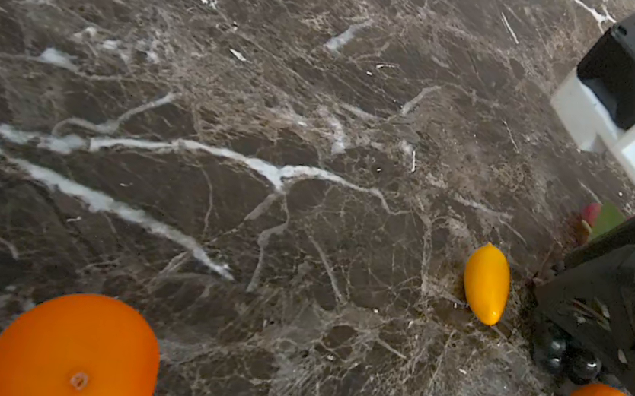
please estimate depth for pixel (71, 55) Approximately 23 centimetres.
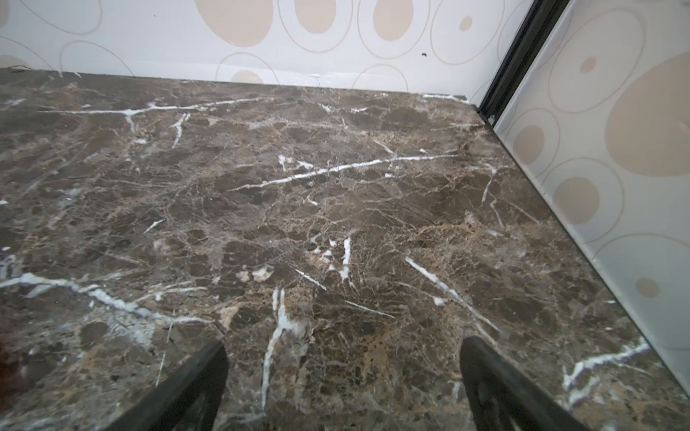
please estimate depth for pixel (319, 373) Approximately 16 centimetres.
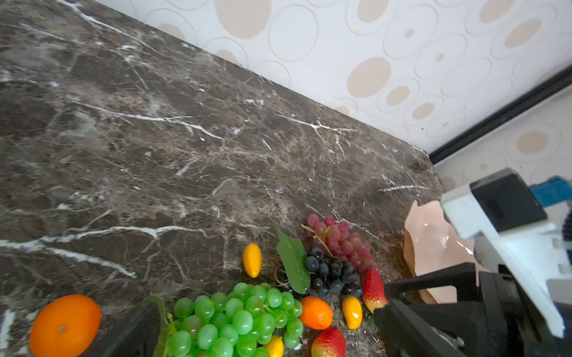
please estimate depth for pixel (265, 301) Approximately 25 centimetres.
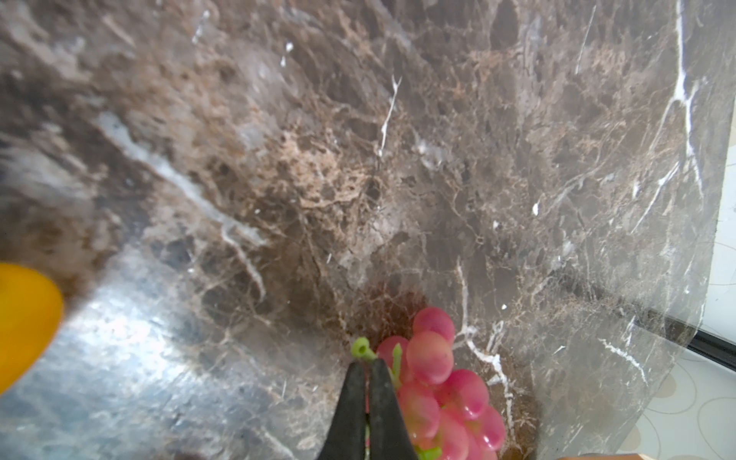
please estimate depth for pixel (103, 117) Approximately 6 centimetres.
